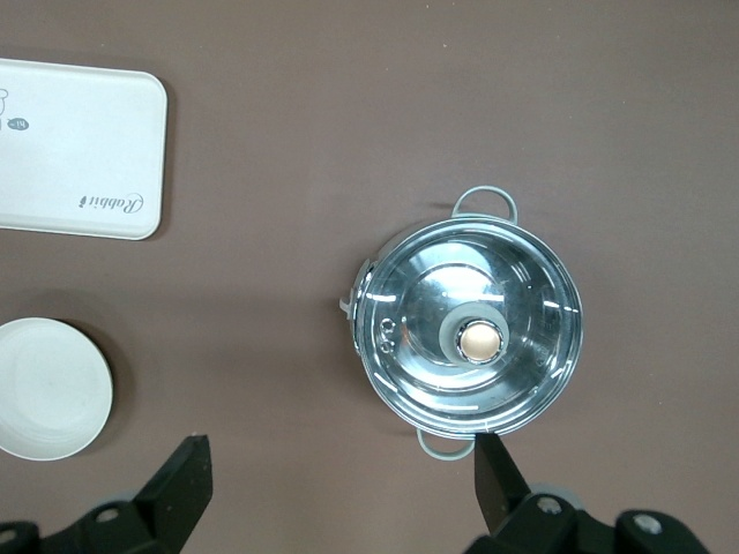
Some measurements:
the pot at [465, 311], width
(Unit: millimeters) Approximately 239 millimeters.
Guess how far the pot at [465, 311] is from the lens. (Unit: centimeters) Depth: 44.0 centimeters.
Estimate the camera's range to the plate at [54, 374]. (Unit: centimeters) The depth is 61.9 centimeters.
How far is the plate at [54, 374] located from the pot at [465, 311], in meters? Close to 0.575 meters.
